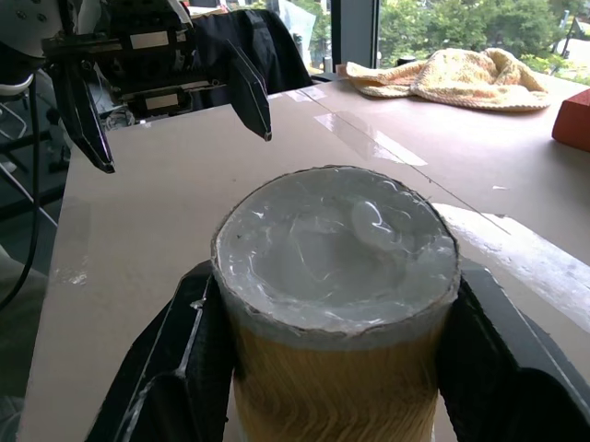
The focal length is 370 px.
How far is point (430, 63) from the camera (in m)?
0.580
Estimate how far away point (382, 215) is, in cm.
8.1
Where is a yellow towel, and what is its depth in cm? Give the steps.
Pixel: (490, 80)
Opposite edges: (347, 66), (540, 83)
Apparent span = sqrt((540 - 347)^2 + (83 - 66)^2) = 194 px
Actual span: about 30.1 cm
Depth = focal length * actual span / apparent span = 370 * 30.1 / 194 = 57.4 cm
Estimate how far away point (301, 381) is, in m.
0.065
